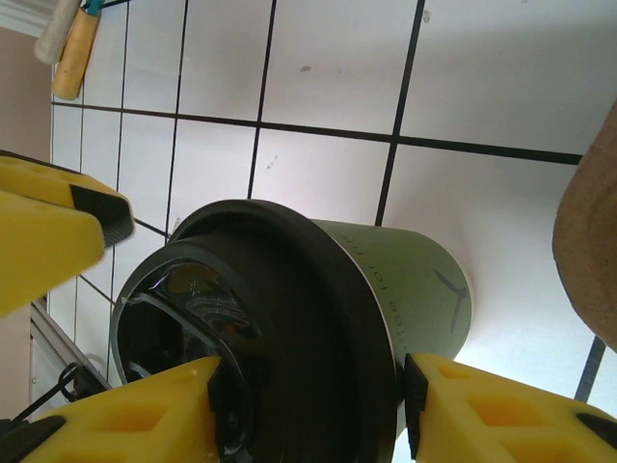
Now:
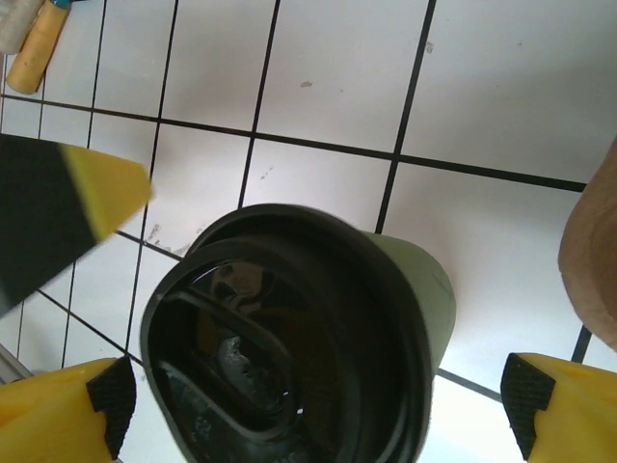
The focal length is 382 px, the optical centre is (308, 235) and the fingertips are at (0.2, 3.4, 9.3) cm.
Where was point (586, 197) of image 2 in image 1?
[580, 172]
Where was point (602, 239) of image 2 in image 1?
[604, 222]
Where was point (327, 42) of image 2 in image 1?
[324, 22]
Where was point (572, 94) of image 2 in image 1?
[585, 53]
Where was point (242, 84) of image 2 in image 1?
[247, 74]
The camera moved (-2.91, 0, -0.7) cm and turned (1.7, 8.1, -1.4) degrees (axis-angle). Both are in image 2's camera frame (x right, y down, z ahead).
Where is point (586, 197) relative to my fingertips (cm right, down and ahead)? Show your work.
In image 1: (580, 172)
Lens distortion: small
Corrected for the turn = (580, 172) rotated by (-1.7, -8.1, 1.4) degrees = (506, 194)
Parallax in x = 506 - 586 = -80 px
Pixels from centre = 506 - 308 = 198 px
Depth = (focal length × move right - pixels from centre × move ahead) / parallax = (382 × (-2.91) - 198 × (-0.7)) / (-80) = (-1111.62 - (-138.6)) / (-80) = -973.02 / (-80) = 12.2 cm
Right of the camera = (x - centre x) × depth / focal length = (586 - 308) × 12.2 / 382 = 8.9 cm
Down from the camera = (y - centre y) × depth / focal length = (197 - 235) × 12.2 / 382 = -1.2 cm
Offset = (right, down, depth) - fingertips = (8.9, -1.2, 12.2) - (0.2, 3.4, 9.3) = (8.7, -4.6, 2.9) cm
Is that point where the fingertips would close? no
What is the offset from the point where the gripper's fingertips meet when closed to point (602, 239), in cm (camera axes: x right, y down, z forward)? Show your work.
In image 1: (604, 222)
Lens distortion: small
Corrected for the turn = (604, 222) rotated by (-1.7, -8.1, 1.4) degrees = (526, 240)
Parallax in x = 526 - 602 = -76 px
Pixels from centre = 526 - 308 = 218 px
Depth = (focal length × move right - pixels from centre × move ahead) / parallax = (382 × (-2.91) - 218 × (-0.7)) / (-76) = (-1111.62 - (-152.6)) / (-76) = -959.02 / (-76) = 12.6 cm
Right of the camera = (x - centre x) × depth / focal length = (602 - 308) × 12.6 / 382 = 9.7 cm
Down from the camera = (y - centre y) × depth / focal length = (239 - 235) × 12.6 / 382 = 0.1 cm
Offset = (right, down, depth) - fingertips = (9.7, 0.1, 12.6) - (0.2, 3.4, 9.3) = (9.5, -3.3, 3.3) cm
Is that point where the fingertips would close? no
